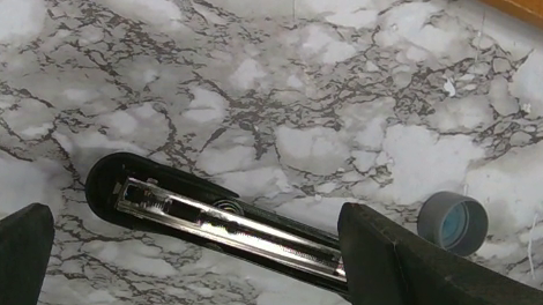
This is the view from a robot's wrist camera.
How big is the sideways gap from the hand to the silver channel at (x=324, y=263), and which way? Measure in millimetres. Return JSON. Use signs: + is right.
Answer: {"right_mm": 52}
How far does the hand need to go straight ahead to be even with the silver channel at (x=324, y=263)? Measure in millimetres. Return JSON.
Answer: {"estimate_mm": 21}
